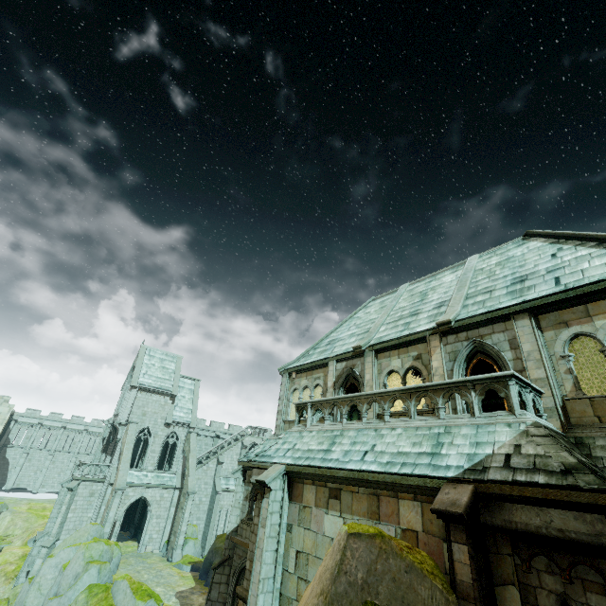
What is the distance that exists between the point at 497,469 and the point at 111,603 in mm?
25157

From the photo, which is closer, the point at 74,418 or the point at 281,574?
the point at 281,574

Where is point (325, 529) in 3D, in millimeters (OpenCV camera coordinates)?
(692, 7058, 9430)

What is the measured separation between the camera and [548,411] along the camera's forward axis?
28.9ft

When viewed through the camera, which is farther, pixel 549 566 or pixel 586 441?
pixel 586 441

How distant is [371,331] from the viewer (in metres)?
16.2

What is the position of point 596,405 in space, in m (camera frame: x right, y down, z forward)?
(7.93, 2.78, 8.20)

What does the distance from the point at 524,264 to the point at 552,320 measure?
418 centimetres

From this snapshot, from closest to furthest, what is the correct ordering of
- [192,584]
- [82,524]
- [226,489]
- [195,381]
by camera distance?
[192,584] → [82,524] → [226,489] → [195,381]

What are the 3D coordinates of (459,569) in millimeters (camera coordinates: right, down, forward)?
(3095, 5264, 5984)

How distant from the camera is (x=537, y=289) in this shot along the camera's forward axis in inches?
425

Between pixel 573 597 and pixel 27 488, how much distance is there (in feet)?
246

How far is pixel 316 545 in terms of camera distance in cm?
945

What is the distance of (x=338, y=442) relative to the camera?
1080 centimetres

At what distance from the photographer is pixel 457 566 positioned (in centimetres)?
603

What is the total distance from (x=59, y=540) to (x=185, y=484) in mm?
11210

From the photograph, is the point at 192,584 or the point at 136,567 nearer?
the point at 192,584

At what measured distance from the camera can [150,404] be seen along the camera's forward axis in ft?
119

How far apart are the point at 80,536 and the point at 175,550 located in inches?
343

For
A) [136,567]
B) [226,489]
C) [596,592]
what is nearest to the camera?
[596,592]

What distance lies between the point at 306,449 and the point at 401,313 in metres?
8.57

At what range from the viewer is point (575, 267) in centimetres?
1055

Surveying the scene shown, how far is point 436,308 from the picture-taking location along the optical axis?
14.2m
